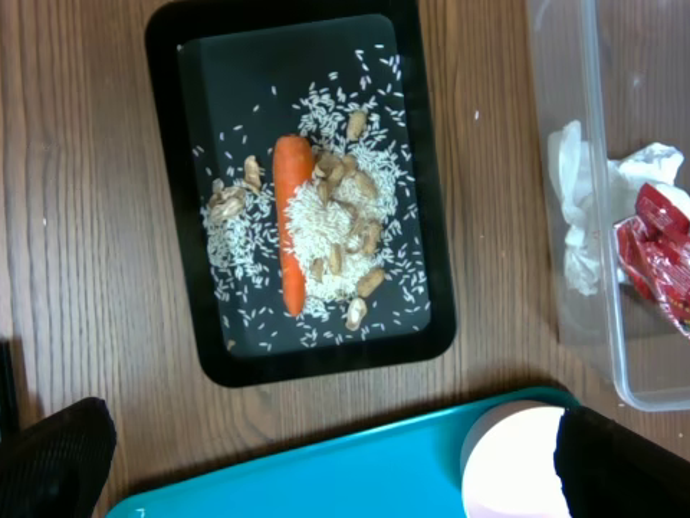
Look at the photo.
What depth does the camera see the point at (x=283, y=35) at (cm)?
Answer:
Roughly 34.8 centimeters.
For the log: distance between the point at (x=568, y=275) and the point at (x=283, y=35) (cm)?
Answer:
Roughly 27.8 centimeters.
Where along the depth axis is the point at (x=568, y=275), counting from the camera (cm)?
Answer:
Roughly 35.0 centimeters.
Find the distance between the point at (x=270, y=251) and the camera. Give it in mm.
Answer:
Roughly 363 millimeters.
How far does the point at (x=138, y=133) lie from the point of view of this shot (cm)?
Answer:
Roughly 35.4 centimeters.
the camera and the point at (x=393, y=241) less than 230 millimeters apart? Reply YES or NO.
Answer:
NO.
